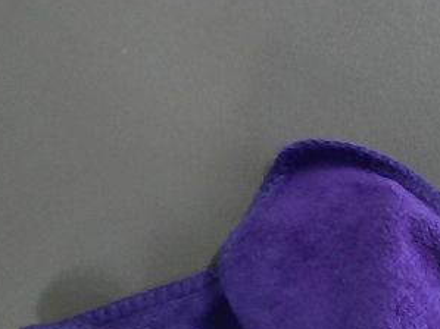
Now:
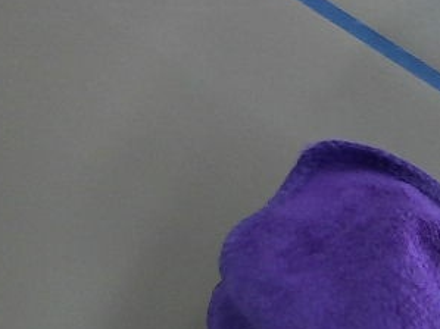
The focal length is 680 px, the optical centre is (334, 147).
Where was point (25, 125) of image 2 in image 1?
[168, 93]
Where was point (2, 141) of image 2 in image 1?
[128, 124]
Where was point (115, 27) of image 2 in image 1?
out of view
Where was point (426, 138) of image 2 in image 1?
out of view
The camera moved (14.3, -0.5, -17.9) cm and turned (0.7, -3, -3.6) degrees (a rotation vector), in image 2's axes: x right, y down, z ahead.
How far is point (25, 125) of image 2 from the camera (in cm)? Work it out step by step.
Match in image 1: (168, 93)
Lens distortion: small
Corrected for the turn = (168, 93) rotated by (-0.7, 3, 3.6) degrees = (209, 93)
Parallax in x = 209 - 25 = 184 px
Pixels from centre = 209 - 334 = -125 px
Depth = (focal length × move right - pixels from centre × move ahead) / parallax = (680 × 14.3 - (-125) × (-17.9)) / 184 = (9724 - 2237.5) / 184 = 7486.5 / 184 = 40.7 cm
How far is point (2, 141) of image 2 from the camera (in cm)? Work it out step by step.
Match in image 1: (128, 124)
Lens distortion: small
Corrected for the turn = (128, 124) rotated by (-0.7, 3, 3.6) degrees = (168, 121)
Parallax in x = 168 - 2 = 166 px
Pixels from centre = 168 - 334 = -166 px
Depth = (focal length × move right - pixels from centre × move ahead) / parallax = (680 × 14.3 - (-166) × (-17.9)) / 166 = (9724 - 2971.4) / 166 = 6752.6 / 166 = 40.7 cm
